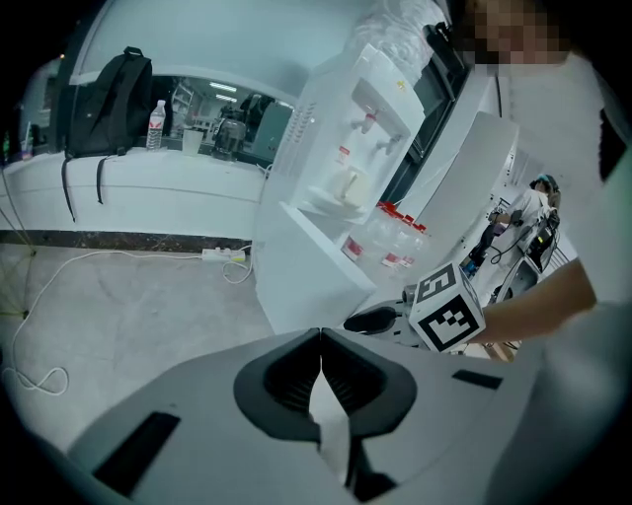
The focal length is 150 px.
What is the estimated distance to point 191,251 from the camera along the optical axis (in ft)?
1.803

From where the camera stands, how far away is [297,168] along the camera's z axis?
32.5cm

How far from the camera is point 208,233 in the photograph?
549 mm

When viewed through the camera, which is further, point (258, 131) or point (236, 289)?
point (258, 131)

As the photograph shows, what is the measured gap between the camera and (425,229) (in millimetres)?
1072

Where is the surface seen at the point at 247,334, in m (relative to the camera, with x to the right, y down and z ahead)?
(-0.232, 0.268, 0.427)

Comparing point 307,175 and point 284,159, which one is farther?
point 284,159

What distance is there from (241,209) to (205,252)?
25.1 centimetres

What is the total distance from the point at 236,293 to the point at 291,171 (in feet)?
1.566

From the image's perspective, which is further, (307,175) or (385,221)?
(385,221)

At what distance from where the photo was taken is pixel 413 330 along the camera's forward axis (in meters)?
0.151

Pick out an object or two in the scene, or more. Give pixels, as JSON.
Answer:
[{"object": "door", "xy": [295, 276]}, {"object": "white water dispenser", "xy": [366, 129]}, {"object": "backpack", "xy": [110, 95]}]

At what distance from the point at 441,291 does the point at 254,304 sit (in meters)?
0.568

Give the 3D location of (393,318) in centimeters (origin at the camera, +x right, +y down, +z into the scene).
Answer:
(11.6, 9.9, 20.4)

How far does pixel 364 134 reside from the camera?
1.067ft

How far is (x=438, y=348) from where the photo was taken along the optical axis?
0.393 feet

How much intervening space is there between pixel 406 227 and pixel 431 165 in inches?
34.74

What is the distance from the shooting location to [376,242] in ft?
2.447
